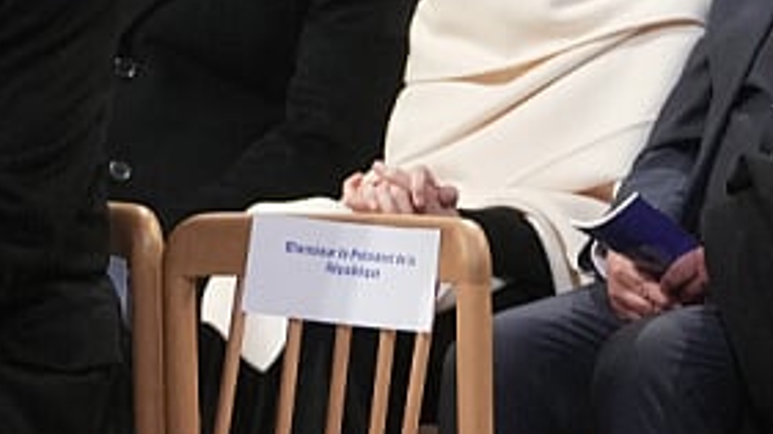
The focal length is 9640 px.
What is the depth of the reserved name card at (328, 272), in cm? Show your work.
Edges: (244, 266), (439, 285)
Physical size ≈ 24.8 cm
Size in the image = √((439 − 244)² + (285 − 266)²) = 196 px
Depth = focal length × physical size / size in the image = 9640 × 24.8 / 196 = 1219.8 cm
